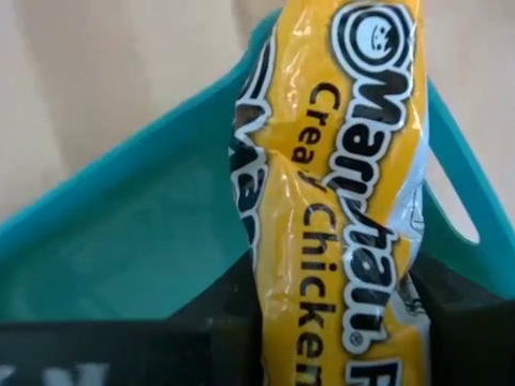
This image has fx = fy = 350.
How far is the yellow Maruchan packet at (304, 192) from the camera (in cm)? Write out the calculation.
True span ≈ 4.1 cm
Endpoints: (234, 193), (420, 192)
Apparent span = sqrt((420 - 234)^2 + (193 - 192)^2) = 186 px
Distance from the camera = focal length * true span / apparent span = 350 * 4.1 / 186 = 7.7 cm
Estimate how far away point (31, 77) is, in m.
0.151
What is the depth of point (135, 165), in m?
0.157
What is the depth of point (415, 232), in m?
0.074
